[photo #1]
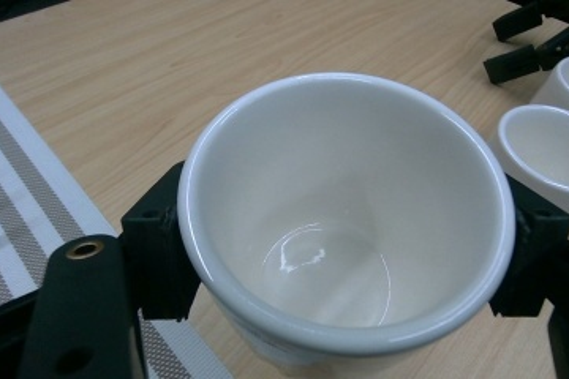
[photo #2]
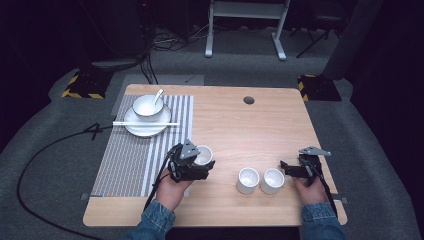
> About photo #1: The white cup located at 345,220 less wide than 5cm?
no
